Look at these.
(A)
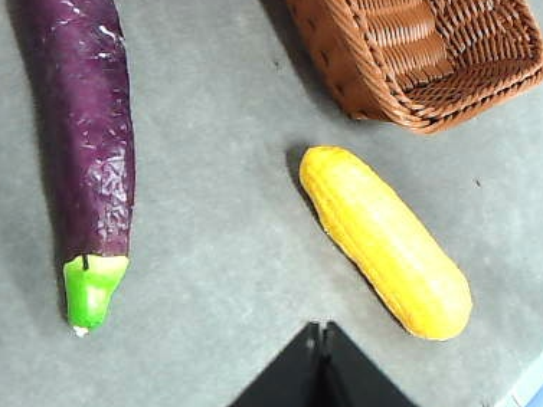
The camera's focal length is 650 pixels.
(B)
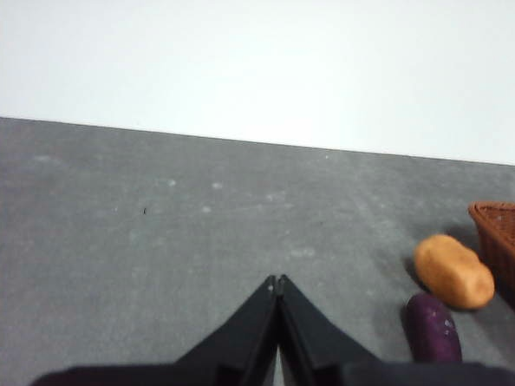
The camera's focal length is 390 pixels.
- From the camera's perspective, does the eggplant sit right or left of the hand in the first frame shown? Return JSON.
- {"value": "left"}
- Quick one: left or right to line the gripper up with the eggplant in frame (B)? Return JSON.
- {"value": "right"}
